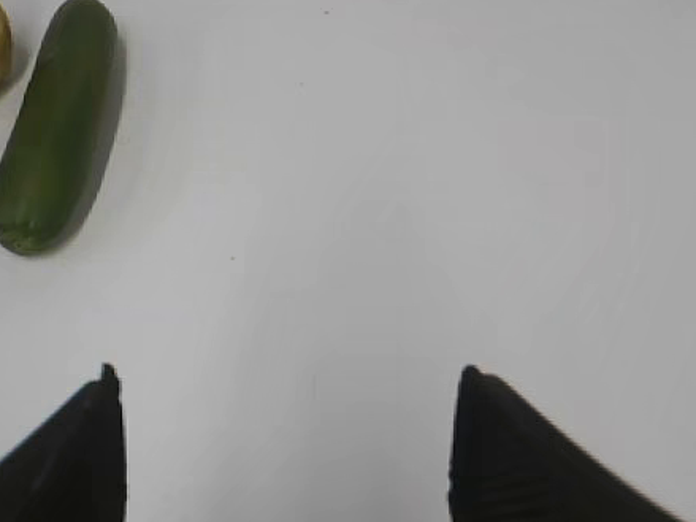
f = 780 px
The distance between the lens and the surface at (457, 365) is 393 mm.
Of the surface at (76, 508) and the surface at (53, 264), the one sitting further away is the surface at (53, 264).
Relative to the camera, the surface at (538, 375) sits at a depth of 398 mm.
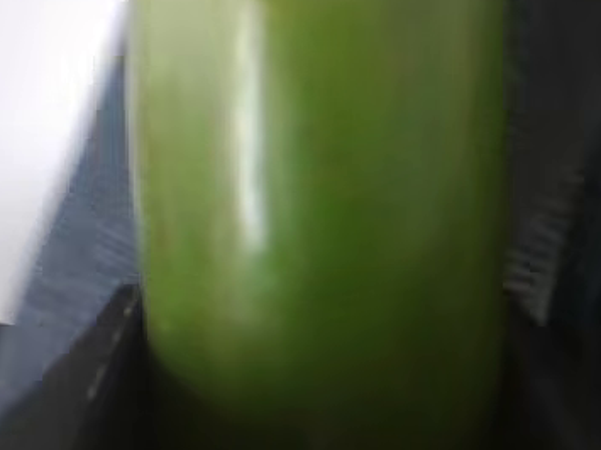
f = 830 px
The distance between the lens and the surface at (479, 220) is 86 mm.
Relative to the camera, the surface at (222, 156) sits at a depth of 81 mm.
